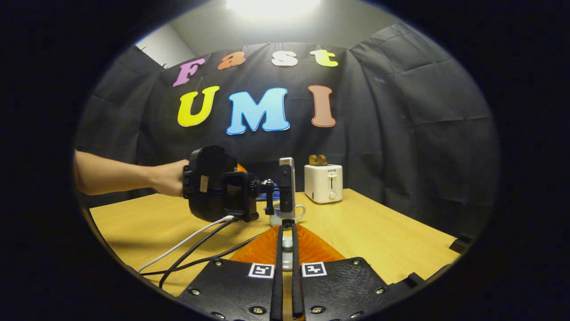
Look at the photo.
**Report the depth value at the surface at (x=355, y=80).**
0.740 metres

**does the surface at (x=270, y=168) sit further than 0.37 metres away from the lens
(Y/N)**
Y

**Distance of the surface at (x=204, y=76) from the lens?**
0.725 metres

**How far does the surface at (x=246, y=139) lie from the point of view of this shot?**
0.737 metres

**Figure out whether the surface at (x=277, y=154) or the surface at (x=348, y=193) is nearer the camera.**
The surface at (x=348, y=193)

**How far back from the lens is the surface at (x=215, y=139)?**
0.727 metres

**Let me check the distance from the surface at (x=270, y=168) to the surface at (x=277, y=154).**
0.097 metres

